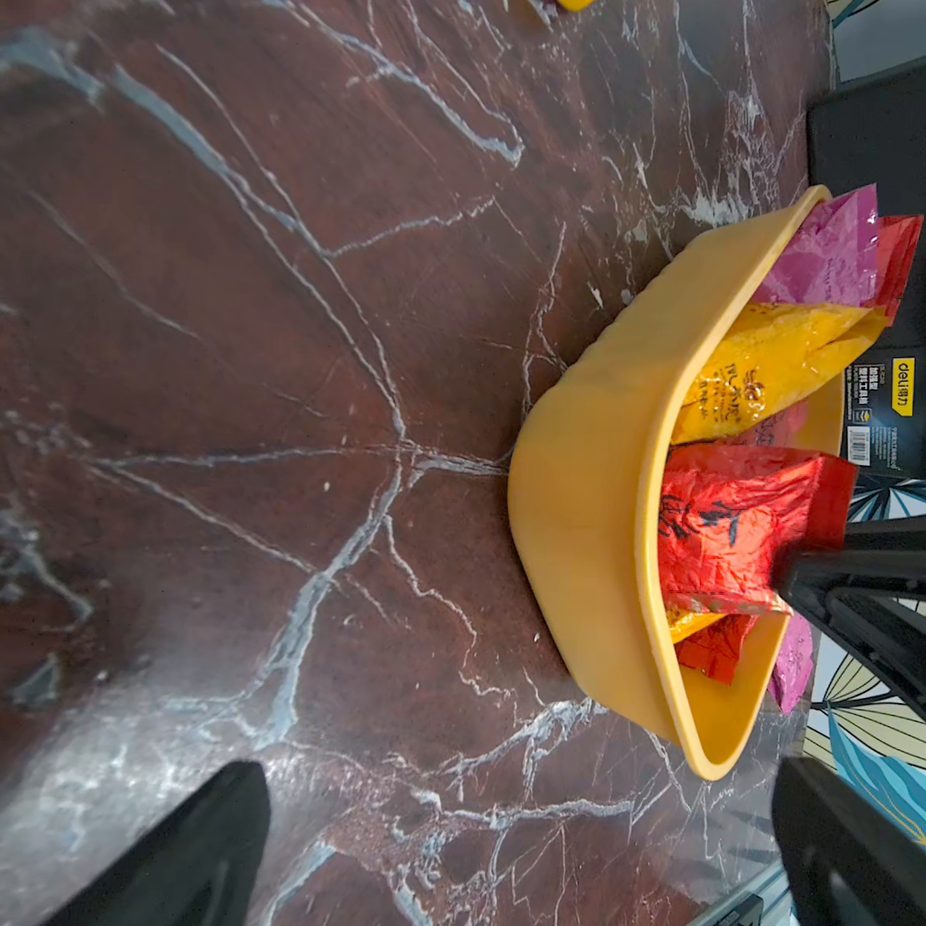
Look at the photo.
left or right for the shallow yellow plastic storage box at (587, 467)
Right.
What up/down adjustment of the end effector, in its own frame, centers it on the shallow yellow plastic storage box?
Up: 19 mm.
Tell me whether the jaws would still fall short of the shallow yellow plastic storage box once pushed 180 mm along their axis. (Y/N)
N.
